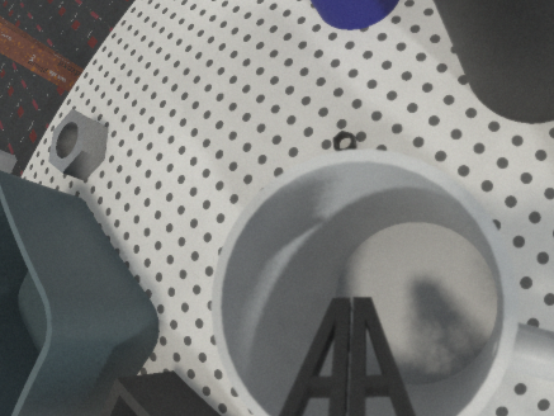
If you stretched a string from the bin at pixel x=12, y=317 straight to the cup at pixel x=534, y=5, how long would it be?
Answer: 34.7 cm.
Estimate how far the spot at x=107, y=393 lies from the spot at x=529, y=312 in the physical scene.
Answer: 21.5 cm.
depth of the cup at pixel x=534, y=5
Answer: 7.8 cm.
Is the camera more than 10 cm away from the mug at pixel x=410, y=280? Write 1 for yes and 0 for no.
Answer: 1
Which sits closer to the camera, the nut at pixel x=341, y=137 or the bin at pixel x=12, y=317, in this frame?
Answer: The nut.
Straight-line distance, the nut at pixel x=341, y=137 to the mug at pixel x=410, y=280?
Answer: 7.3 cm.
